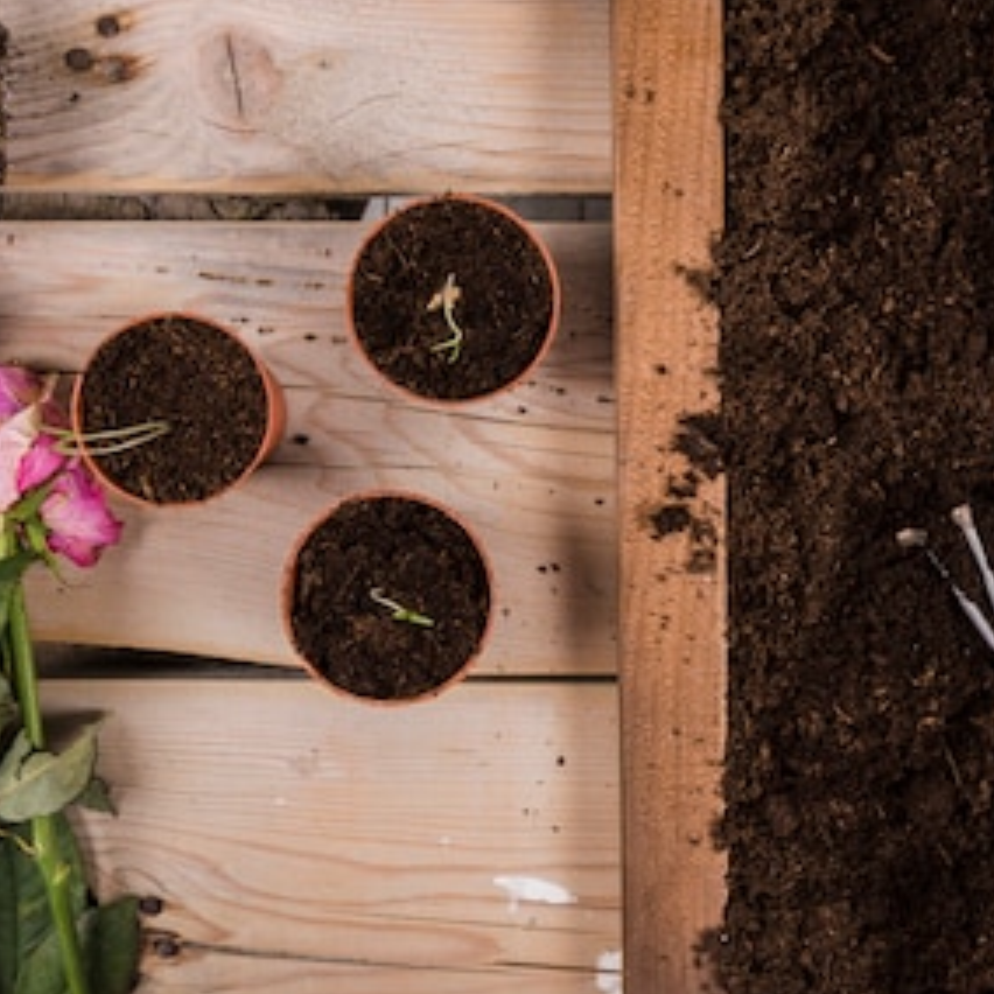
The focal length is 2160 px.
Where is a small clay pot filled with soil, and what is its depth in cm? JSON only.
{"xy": [176, 411], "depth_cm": 71.1}
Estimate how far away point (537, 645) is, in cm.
75.4
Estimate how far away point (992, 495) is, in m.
0.76
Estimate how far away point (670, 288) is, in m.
0.73
